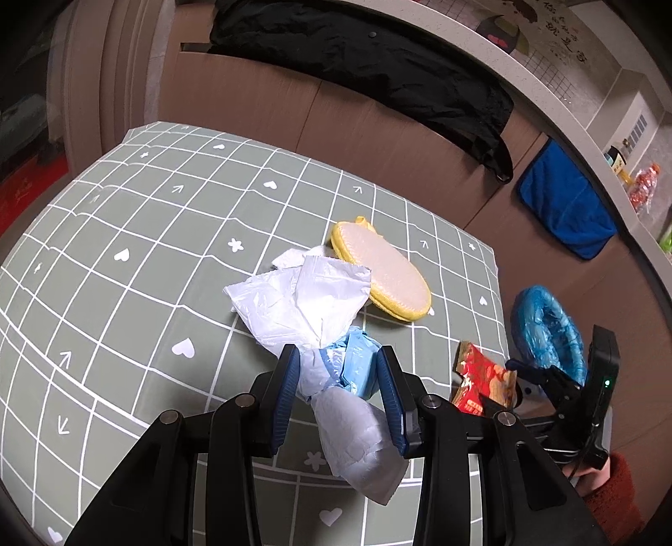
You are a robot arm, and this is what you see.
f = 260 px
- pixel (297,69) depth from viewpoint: 39.4cm
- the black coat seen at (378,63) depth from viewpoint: 34.3cm
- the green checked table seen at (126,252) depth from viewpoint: 16.0cm
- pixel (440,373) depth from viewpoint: 20.6cm
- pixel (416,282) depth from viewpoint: 23.0cm
